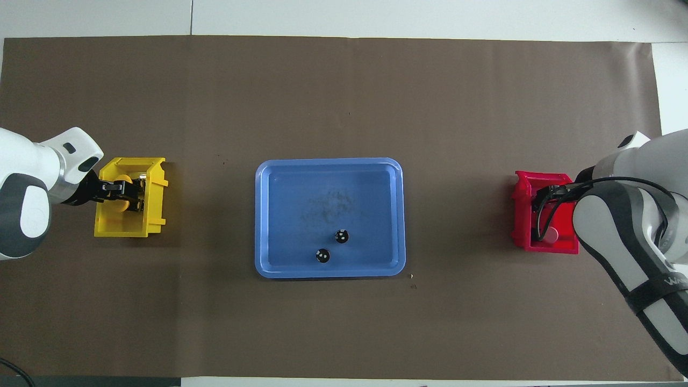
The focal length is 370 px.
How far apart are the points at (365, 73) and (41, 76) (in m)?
0.79
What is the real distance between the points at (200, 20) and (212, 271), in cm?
61.0
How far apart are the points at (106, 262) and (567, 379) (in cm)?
106.6
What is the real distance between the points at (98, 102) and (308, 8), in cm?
55.7
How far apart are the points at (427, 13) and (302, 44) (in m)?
0.32
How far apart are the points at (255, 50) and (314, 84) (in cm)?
16.5
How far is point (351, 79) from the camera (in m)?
0.89
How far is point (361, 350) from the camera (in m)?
0.82
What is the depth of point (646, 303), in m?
0.41
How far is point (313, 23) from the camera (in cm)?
90.7
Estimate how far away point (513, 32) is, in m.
0.90
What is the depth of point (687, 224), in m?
0.45
